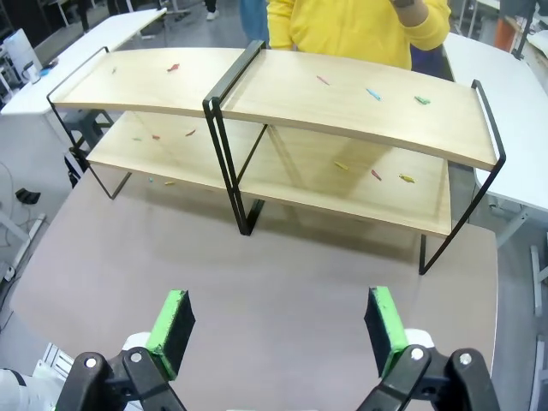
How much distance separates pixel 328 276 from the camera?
0.624 m

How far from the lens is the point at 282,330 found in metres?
0.571

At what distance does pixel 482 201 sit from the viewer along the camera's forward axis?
153.9 cm

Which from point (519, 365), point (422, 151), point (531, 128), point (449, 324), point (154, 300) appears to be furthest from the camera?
point (519, 365)

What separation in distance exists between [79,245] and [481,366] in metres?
0.865

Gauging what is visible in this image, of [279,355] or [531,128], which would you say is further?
[531,128]

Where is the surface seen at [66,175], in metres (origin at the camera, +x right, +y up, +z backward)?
(-1.651, 0.302, -2.067)

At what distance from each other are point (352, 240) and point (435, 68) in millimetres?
1311

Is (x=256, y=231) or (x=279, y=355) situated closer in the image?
(x=279, y=355)

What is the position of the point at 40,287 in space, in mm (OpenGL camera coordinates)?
(-624, -200, -644)

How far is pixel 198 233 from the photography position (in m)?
0.706

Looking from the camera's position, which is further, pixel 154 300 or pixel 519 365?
pixel 519 365

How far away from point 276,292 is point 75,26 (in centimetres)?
586.8

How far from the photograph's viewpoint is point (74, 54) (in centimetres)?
148.3

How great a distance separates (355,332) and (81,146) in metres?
2.501

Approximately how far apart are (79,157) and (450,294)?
210.7cm

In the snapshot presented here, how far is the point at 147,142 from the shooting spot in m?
0.662

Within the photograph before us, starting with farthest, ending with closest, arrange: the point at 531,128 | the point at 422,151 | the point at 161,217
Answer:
the point at 531,128
the point at 161,217
the point at 422,151

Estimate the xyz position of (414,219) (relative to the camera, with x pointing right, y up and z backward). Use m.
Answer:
(0.246, -0.012, -0.497)

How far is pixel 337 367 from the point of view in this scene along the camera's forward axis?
52.1 cm

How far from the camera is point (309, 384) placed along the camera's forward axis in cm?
50.9

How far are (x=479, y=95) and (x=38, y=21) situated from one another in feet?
19.667

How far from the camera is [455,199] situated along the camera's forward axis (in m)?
1.583
